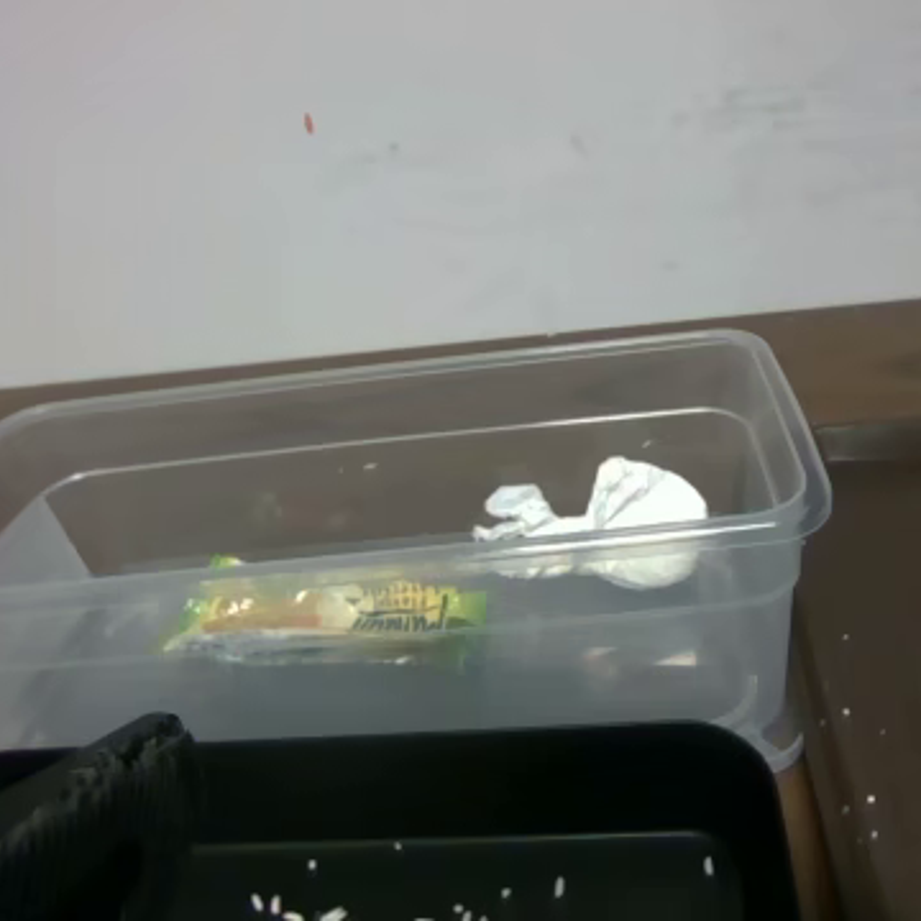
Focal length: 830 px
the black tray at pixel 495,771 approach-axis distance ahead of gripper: 12.2 cm.
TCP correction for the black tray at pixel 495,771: Left 2.5 cm / down 13.1 cm.
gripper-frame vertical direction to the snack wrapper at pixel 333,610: Down.
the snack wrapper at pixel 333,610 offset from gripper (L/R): Left 6.9 cm.
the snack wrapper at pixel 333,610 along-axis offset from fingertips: 12.6 cm.
